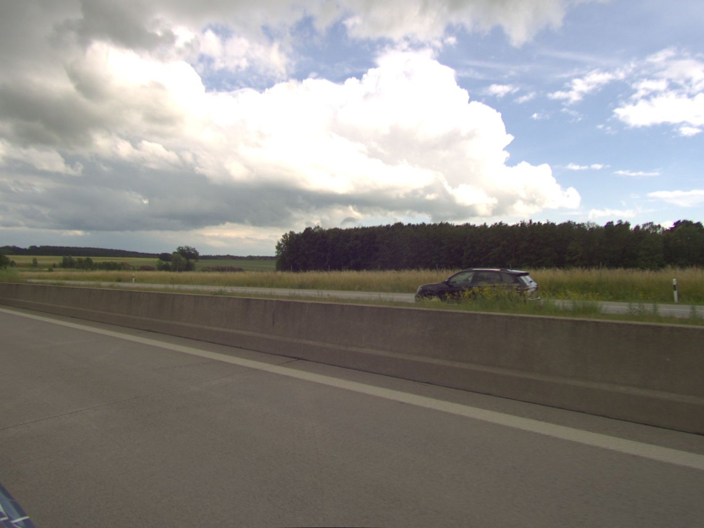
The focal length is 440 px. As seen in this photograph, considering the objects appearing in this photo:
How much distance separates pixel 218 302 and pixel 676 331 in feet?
23.5

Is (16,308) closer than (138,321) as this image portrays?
No

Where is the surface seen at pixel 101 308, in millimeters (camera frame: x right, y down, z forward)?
(-7017, 1213, 12012)

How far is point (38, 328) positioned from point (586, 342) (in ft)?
39.6

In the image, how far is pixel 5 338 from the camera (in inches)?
369

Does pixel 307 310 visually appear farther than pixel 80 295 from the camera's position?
No

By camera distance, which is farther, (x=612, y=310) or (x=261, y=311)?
(x=261, y=311)

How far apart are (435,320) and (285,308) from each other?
2823 millimetres

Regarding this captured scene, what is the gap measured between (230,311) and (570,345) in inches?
232

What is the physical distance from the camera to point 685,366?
13.5 ft

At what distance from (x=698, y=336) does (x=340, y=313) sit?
165 inches

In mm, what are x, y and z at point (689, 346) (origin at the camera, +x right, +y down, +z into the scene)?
(3067, 726, 4138)

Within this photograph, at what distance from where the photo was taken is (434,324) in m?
5.66

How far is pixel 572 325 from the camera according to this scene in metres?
4.71

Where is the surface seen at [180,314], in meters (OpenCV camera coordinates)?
(-3.74, 1.07, 9.43)

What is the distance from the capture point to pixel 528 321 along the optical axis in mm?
5000

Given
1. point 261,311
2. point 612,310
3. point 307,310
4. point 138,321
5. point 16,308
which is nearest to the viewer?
point 612,310

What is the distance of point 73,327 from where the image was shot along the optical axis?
1105 centimetres

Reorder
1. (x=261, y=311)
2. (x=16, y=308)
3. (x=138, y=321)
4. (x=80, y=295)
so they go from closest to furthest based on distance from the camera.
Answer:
1. (x=261, y=311)
2. (x=138, y=321)
3. (x=80, y=295)
4. (x=16, y=308)

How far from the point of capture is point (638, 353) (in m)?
4.34

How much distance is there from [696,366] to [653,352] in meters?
0.32

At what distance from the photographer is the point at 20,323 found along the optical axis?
39.2 feet

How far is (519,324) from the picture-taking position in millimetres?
5026
